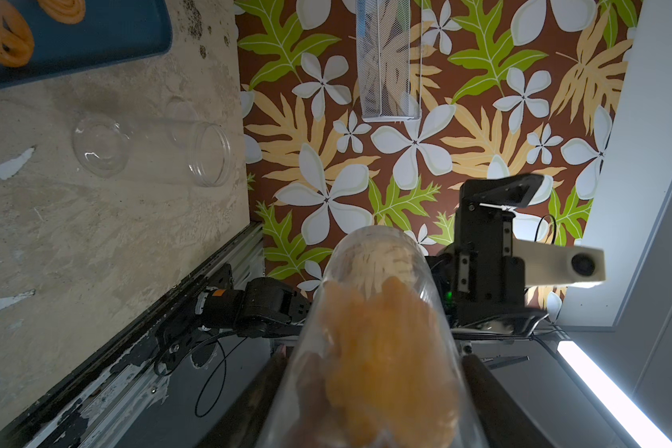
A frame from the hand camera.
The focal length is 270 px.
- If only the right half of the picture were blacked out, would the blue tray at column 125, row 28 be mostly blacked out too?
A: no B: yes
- A
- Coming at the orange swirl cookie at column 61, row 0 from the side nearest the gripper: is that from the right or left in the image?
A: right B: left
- A
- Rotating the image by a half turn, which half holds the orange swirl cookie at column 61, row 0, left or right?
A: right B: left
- A
